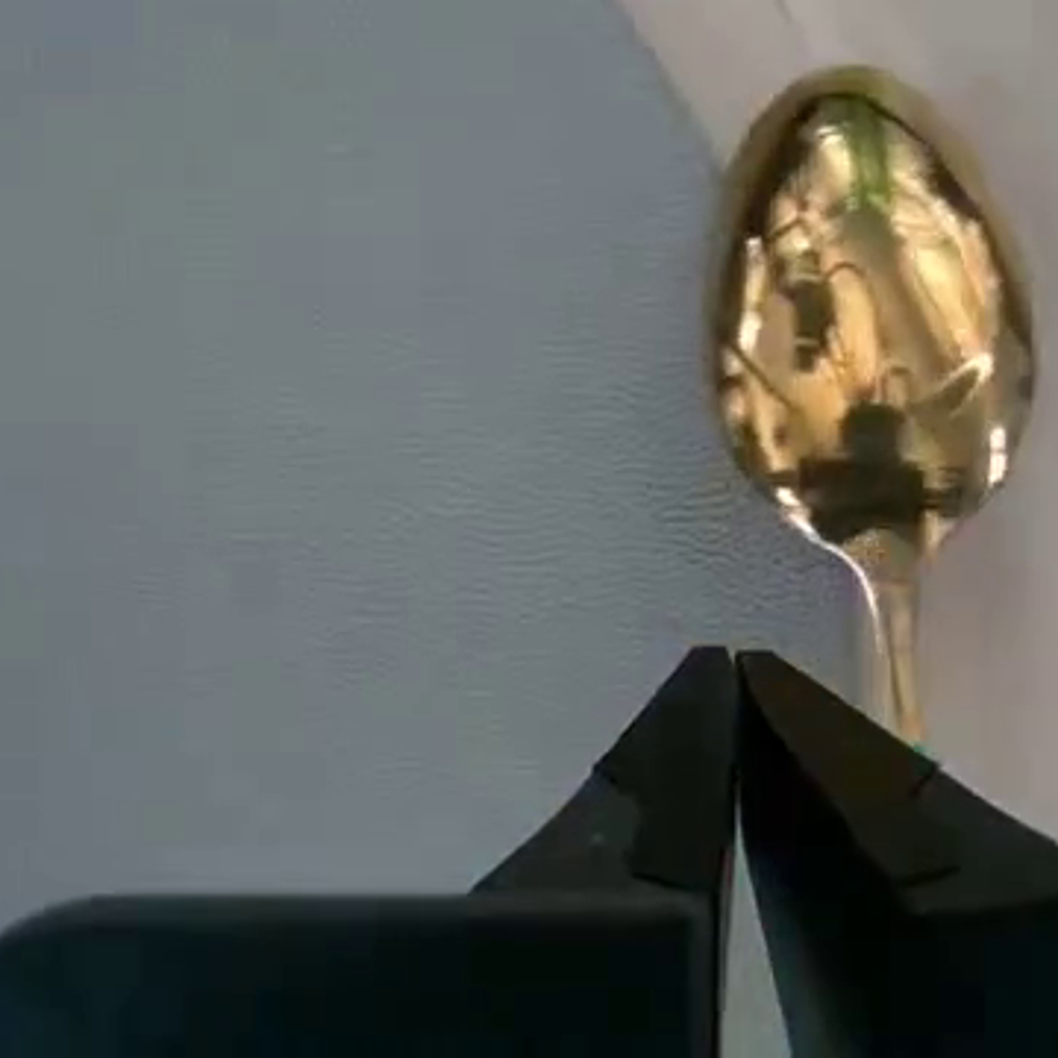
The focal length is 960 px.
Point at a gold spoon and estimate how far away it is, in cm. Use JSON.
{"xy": [871, 324], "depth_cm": 12.2}
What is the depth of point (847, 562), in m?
0.142
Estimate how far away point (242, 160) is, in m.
0.146
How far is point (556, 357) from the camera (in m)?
0.143
